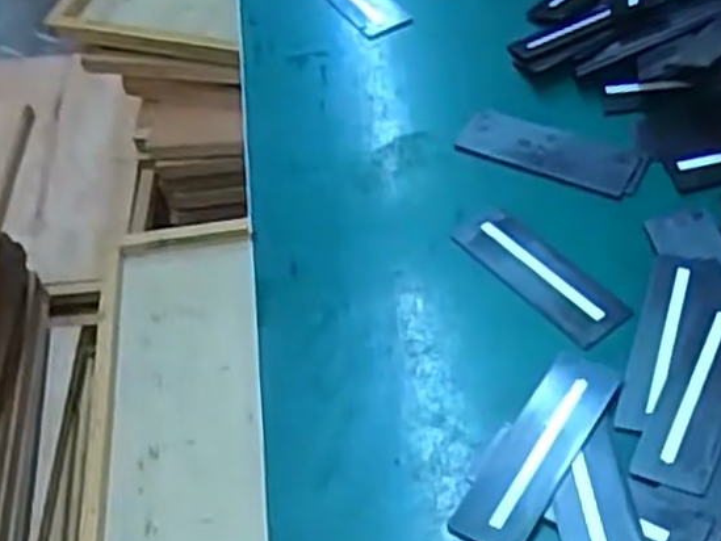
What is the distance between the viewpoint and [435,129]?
19.25 inches

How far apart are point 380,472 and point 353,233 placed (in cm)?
13.5

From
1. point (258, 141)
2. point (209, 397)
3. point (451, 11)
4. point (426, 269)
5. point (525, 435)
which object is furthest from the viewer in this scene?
point (209, 397)

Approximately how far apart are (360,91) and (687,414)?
263 mm

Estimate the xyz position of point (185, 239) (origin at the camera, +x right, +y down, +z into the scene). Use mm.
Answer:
(-174, -29, 993)

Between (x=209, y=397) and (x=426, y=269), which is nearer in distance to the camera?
(x=426, y=269)

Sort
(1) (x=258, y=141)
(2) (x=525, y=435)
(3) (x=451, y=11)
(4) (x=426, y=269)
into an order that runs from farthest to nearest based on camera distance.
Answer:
(3) (x=451, y=11) > (1) (x=258, y=141) > (4) (x=426, y=269) > (2) (x=525, y=435)

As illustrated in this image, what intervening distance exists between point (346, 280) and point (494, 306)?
0.072 meters

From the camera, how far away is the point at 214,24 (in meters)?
1.087

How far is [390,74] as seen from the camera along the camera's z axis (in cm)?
52.0

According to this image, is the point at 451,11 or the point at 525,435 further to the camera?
the point at 451,11

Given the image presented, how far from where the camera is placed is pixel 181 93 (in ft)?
3.791

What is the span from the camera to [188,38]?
1.079 meters

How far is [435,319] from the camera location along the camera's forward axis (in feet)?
1.325

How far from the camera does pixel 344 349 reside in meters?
0.400

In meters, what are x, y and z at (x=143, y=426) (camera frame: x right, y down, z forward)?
(-0.191, 0.143, 0.859)

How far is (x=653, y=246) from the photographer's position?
0.403 metres

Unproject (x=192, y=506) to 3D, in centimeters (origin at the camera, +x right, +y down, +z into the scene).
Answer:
(-13.9, 20.1, 79.0)

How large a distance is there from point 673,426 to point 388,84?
0.261m

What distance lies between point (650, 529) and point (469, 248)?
0.539 ft

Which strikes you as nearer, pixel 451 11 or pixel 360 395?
pixel 360 395

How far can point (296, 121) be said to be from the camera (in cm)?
51.0

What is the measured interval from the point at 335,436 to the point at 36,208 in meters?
1.092
